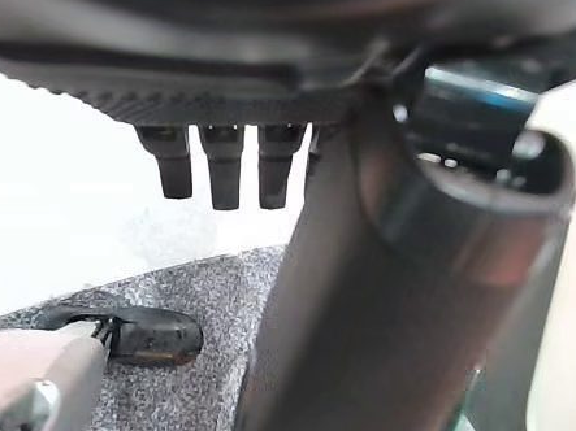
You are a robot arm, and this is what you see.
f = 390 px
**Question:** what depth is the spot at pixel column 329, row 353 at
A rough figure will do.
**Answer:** It's roughly 3 in from the lens.

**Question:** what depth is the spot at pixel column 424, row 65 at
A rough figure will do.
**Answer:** It's roughly 2 in from the lens.

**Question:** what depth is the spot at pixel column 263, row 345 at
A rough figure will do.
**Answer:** It's roughly 4 in from the lens.

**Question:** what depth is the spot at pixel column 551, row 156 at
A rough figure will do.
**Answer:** It's roughly 3 in from the lens.

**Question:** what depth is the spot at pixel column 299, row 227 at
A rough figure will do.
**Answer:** It's roughly 3 in from the lens.

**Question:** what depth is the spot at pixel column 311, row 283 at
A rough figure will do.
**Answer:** It's roughly 3 in from the lens.

